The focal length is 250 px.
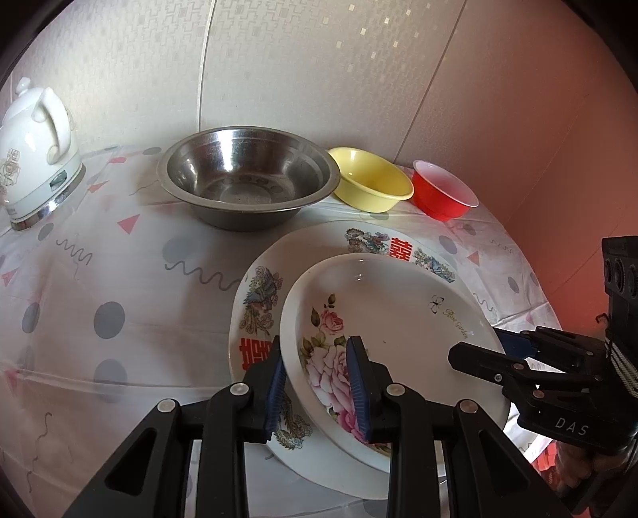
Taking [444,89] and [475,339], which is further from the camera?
[444,89]

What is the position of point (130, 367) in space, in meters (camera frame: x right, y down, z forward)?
(-0.125, 0.059, 0.120)

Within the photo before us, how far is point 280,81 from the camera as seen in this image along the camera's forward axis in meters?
0.28

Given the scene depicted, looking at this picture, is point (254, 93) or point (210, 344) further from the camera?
point (254, 93)

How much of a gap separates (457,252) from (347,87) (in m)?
0.32

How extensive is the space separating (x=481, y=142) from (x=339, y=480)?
0.71m

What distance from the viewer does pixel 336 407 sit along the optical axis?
0.12 m

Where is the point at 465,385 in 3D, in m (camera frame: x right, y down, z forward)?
(0.103, 0.074, 0.136)

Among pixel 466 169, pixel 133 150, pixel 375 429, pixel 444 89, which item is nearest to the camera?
pixel 375 429

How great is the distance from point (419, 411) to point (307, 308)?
0.09 m

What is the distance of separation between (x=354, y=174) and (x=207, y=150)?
193 millimetres

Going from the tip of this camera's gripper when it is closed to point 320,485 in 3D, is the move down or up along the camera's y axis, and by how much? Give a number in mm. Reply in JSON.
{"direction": "down", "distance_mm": 60}

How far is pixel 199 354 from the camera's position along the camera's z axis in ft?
0.47

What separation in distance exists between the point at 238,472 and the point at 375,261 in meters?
0.15

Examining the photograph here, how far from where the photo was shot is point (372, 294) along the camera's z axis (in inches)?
6.74

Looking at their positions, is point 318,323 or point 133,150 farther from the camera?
point 133,150

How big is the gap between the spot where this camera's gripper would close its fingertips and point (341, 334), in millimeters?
25

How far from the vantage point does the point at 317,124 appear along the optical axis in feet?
1.20

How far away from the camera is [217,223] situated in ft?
0.66

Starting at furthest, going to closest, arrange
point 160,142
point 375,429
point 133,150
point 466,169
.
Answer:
1. point 466,169
2. point 160,142
3. point 133,150
4. point 375,429

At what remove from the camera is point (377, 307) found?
6.66 inches

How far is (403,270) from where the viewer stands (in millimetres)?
175

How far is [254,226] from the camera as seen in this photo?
0.20 metres

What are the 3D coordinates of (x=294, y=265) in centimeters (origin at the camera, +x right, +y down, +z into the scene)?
(-1.6, -0.9, 16.5)

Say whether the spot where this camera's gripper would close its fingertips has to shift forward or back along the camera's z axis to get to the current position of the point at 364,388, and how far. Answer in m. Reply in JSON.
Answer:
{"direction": "back", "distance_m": 0.048}

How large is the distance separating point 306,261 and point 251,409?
115 mm

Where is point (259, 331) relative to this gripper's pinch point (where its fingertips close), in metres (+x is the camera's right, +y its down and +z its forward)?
(-0.032, -0.005, 0.000)
